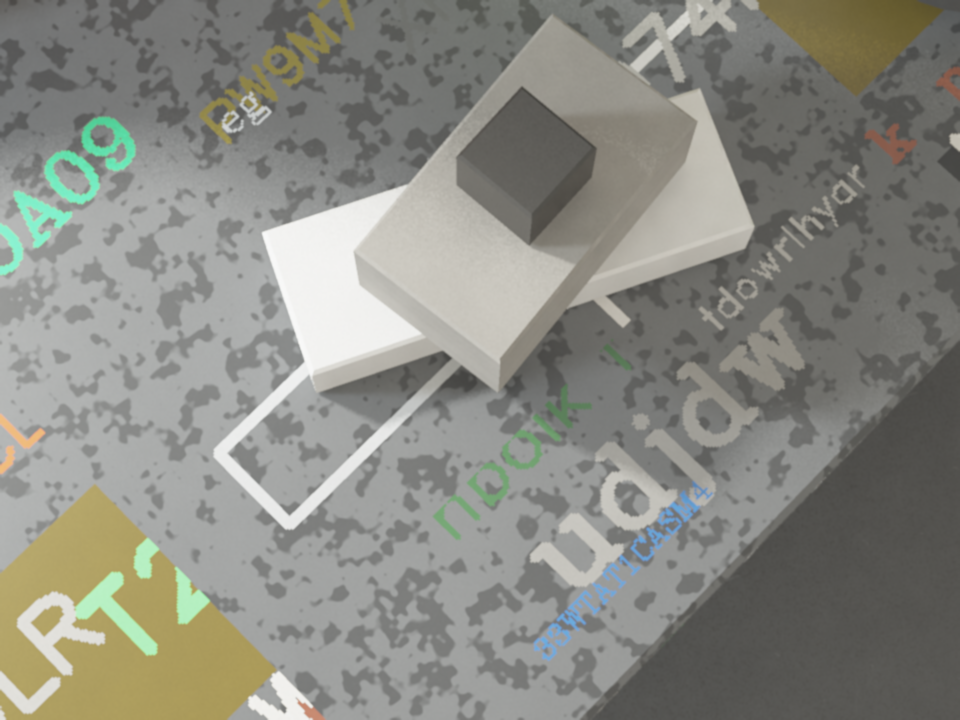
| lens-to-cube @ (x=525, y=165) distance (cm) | 51 |
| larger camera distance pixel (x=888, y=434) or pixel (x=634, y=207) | pixel (x=888, y=434) |
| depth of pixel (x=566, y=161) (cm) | 51 |
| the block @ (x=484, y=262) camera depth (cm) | 53 |
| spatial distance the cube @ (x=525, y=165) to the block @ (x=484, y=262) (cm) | 3 |
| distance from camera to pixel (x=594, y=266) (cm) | 55 |
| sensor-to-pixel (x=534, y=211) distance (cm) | 51 |
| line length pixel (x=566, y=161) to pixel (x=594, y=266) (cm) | 5 |
